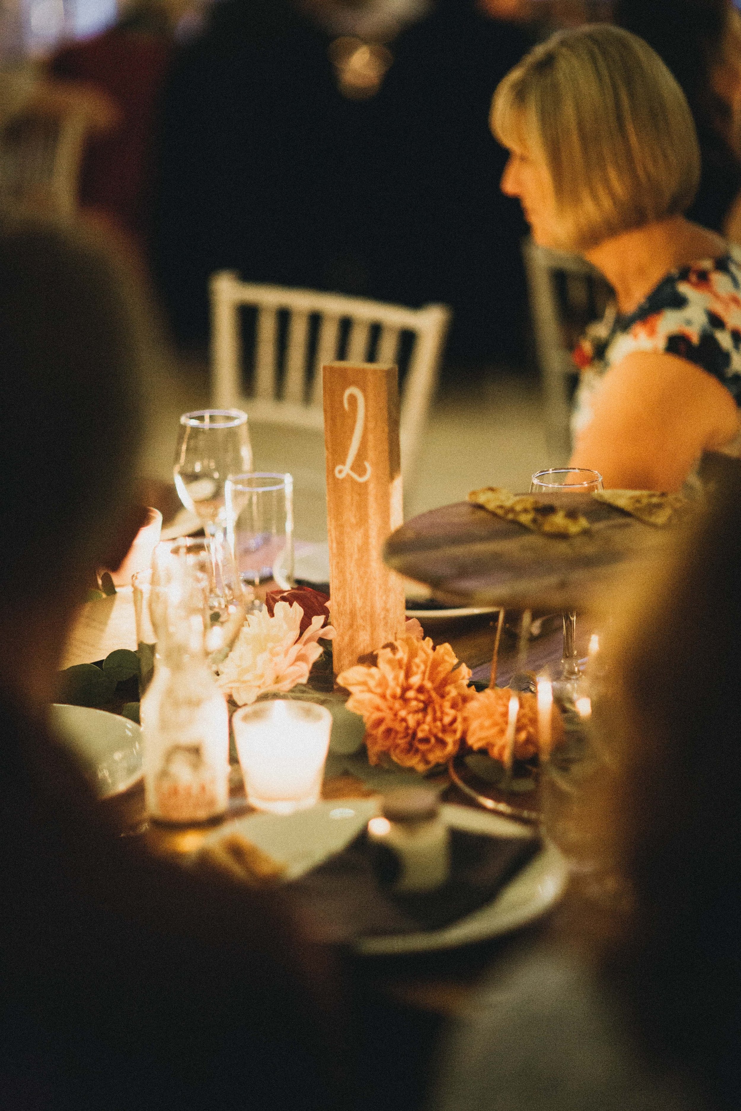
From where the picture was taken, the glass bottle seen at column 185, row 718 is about 1.3 meters away.
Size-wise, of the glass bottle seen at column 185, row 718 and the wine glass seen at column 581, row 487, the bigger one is the wine glass.
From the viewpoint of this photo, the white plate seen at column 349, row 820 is 1.3 meters away.
